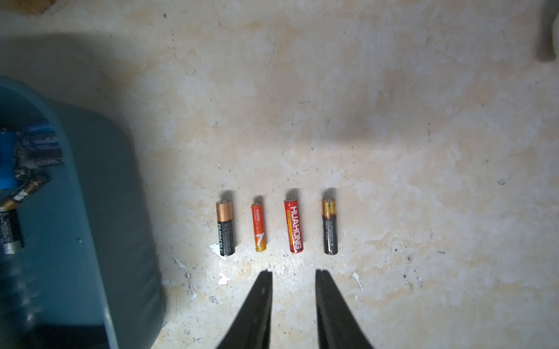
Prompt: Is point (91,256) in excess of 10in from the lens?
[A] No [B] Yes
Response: [A]

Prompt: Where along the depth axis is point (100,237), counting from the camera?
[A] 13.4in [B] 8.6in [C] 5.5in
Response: [C]

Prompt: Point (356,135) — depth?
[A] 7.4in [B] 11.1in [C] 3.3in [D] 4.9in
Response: [A]

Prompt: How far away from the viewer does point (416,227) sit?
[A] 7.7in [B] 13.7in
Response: [A]

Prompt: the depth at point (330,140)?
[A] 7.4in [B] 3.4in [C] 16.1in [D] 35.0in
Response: [A]

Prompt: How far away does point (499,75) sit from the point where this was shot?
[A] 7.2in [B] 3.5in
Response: [A]

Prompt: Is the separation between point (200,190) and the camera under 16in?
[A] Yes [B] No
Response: [A]

